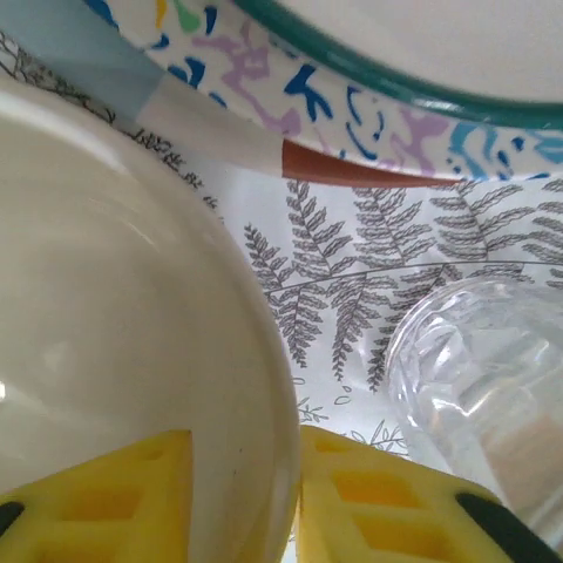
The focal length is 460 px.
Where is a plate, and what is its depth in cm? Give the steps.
Pixel: (208, 41)
Endpoints: (112, 20), (553, 173)
Apparent span = sqrt((553 - 112)^2 + (173 - 20)^2) = 467 px
Actual span ≈ 10.0 cm
Depth = focal length * actual span / apparent span = 460 * 10.0 / 467 = 9.9 cm
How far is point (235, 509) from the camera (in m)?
0.10
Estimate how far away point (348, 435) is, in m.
0.15
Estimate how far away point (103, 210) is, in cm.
11.0
